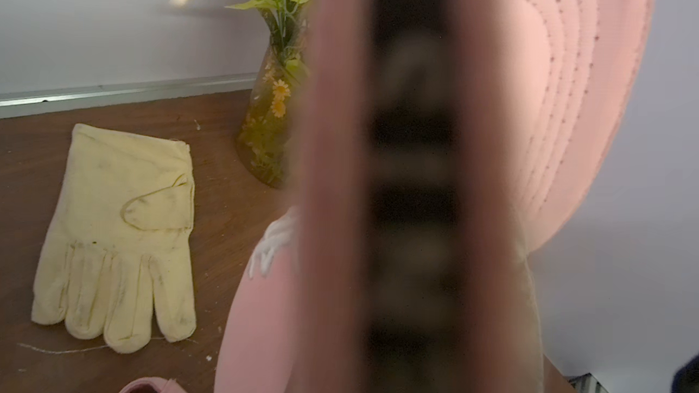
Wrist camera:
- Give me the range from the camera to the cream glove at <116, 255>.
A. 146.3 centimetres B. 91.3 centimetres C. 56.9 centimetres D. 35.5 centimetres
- D.
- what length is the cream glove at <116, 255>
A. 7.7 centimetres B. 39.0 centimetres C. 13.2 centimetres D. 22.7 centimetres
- D.
